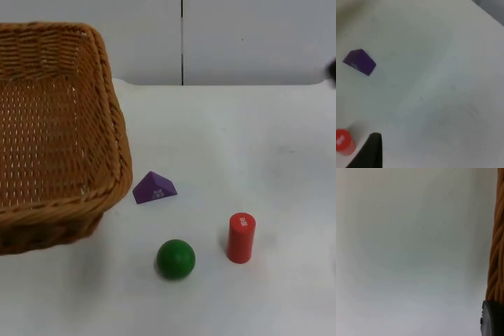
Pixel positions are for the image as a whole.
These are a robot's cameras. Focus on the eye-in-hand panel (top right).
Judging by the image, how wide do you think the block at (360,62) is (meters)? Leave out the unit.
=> 0.03
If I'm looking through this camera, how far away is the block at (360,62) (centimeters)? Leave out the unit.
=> 38
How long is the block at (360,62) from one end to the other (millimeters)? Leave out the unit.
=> 56
